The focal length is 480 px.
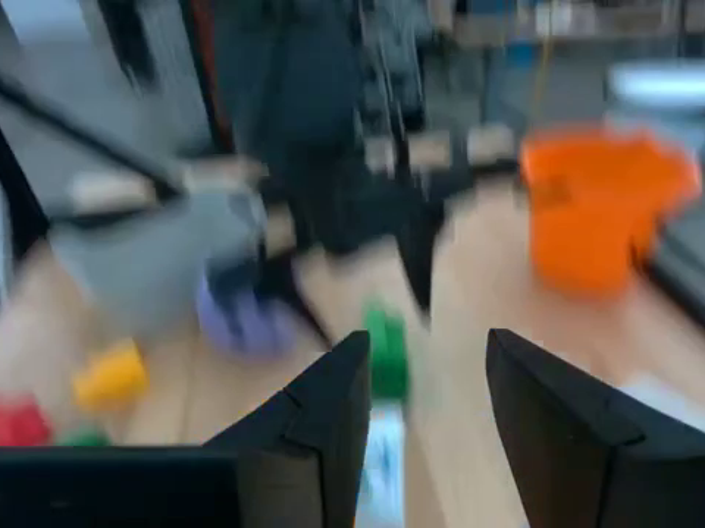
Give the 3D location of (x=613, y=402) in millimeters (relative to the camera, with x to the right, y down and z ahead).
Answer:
(38, 20, 66)

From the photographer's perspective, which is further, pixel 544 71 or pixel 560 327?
pixel 544 71

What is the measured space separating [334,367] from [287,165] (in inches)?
8.37

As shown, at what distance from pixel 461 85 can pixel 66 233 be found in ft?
11.179

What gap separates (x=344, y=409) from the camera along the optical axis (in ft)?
0.234

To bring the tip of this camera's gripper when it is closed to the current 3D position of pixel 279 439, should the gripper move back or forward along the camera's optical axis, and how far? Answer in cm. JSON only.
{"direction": "back", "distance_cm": 4.9}

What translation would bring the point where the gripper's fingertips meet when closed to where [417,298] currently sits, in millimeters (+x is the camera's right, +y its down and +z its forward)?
(30, 6, 233)

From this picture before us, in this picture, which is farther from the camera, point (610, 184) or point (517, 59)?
point (517, 59)

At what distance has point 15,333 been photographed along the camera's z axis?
522 mm

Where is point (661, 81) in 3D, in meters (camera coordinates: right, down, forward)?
(1.327, -0.785, 1.946)

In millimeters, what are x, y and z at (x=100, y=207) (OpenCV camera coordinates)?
(-359, -81, 700)

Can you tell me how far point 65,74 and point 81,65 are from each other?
0.263 metres

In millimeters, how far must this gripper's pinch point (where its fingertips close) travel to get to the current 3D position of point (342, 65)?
159

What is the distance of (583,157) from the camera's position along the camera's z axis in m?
0.516

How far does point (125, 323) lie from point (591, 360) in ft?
1.449

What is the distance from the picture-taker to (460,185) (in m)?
0.306

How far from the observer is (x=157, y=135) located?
2.976 metres

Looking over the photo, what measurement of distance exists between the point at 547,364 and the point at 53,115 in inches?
25.93

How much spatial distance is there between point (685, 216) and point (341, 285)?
227.3 cm

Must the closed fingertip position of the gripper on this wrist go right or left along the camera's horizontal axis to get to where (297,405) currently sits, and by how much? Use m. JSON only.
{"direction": "left", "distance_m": 0.025}

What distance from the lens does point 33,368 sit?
1.561 feet

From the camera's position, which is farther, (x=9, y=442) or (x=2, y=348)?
(x=2, y=348)

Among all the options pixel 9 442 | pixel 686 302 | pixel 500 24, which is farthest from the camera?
pixel 500 24

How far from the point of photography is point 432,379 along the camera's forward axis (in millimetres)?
427

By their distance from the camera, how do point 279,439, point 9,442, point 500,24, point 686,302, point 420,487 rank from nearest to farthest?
point 279,439
point 420,487
point 9,442
point 686,302
point 500,24

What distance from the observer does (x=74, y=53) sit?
4746 mm

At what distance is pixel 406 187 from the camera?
24.7cm
